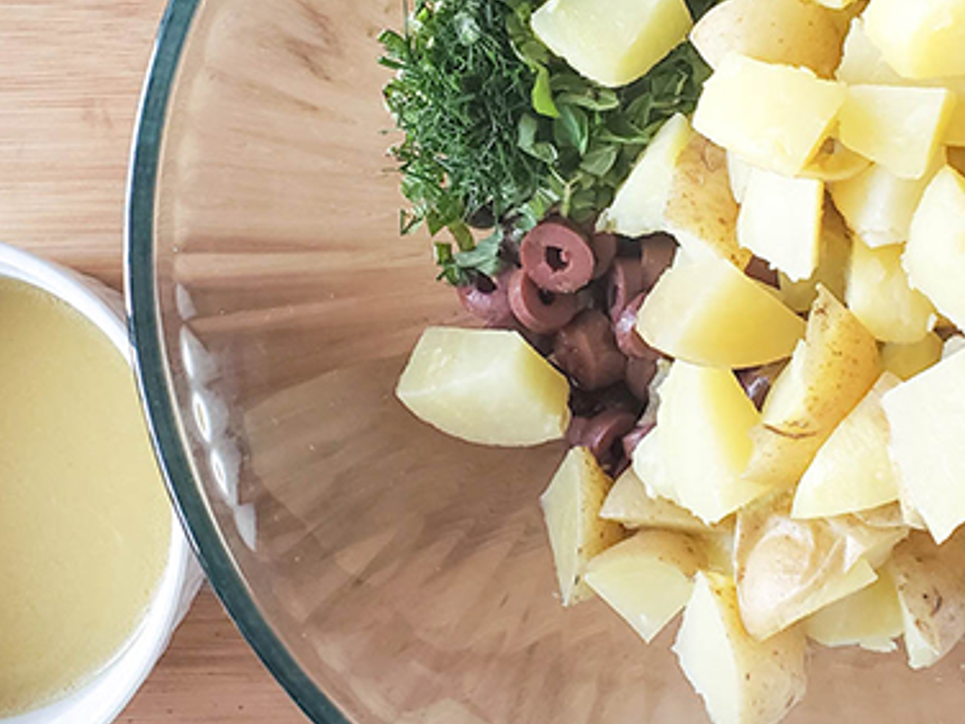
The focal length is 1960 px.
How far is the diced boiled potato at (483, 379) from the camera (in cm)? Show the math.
Endpoints: (395, 388), (570, 388)
Real span ≈ 3.5 cm
Span in the image = 570 - 395 = 175 px
Distance = focal length × real span / span in the image = 1960 × 3.5 / 175 = 39.2 cm
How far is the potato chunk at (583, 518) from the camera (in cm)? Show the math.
Endpoints: (560, 463), (587, 594)
Real span ≈ 2.6 cm
Span in the image = √((587 - 560)² + (594 - 463)²) = 134 px
Distance = focal length × real span / span in the image = 1960 × 2.6 / 134 = 38.0 cm
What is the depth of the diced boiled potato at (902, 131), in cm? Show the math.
Endpoints: (837, 121), (949, 121)
Real span ≈ 1.9 cm
Span in the image = 949 - 837 = 112 px
Distance = focal length × real span / span in the image = 1960 × 1.9 / 112 = 33.2 cm
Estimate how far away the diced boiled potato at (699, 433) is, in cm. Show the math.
Endpoints: (704, 366), (704, 523)
Real span ≈ 2.9 cm
Span in the image = 523 - 366 = 157 px
Distance = focal length × real span / span in the image = 1960 × 2.9 / 157 = 36.2 cm
